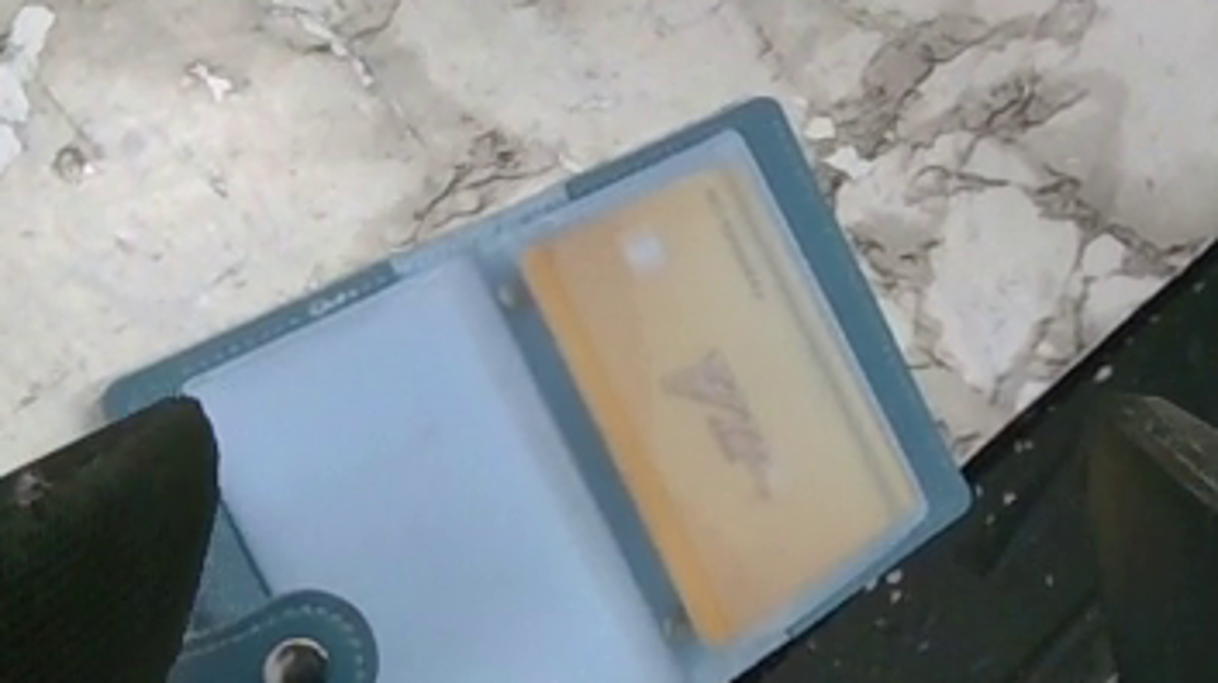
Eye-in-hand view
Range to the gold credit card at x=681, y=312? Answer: Its depth is about 30.6 cm.
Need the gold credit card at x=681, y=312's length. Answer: close to 8.7 cm
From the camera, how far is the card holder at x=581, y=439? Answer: Depth: 28.7 cm.
